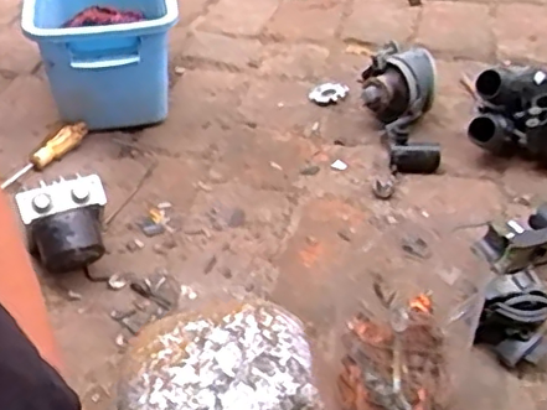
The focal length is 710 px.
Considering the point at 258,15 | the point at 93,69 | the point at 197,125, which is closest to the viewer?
the point at 93,69

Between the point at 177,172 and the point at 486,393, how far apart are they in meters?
0.444

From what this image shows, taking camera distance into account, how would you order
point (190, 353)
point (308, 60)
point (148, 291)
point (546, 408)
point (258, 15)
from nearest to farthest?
point (190, 353), point (546, 408), point (148, 291), point (308, 60), point (258, 15)

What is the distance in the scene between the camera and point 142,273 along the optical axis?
74.8cm

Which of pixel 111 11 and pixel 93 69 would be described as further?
pixel 111 11

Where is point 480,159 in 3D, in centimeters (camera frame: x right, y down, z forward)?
(25.4, -5.7, 90.7)

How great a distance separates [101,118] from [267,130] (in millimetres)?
225

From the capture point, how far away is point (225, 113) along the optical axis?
1012 mm

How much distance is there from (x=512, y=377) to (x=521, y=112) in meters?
0.380

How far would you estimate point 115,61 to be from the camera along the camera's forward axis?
0.889 metres

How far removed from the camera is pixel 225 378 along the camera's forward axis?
14.1cm

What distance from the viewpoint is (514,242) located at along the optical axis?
0.744 m

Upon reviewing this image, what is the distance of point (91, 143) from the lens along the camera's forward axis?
0.932 metres

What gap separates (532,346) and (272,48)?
0.692 m

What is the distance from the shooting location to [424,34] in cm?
121.4

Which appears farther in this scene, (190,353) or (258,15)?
(258,15)

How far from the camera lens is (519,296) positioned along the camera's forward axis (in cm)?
63.9

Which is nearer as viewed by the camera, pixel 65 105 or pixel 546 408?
pixel 546 408

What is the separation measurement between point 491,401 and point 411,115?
425 millimetres

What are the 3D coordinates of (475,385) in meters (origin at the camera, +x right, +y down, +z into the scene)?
(0.173, 0.157, 0.632)

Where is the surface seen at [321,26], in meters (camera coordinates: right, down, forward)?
(0.082, -0.307, 1.231)

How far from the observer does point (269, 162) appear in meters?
0.909

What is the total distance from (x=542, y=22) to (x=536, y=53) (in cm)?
13.7
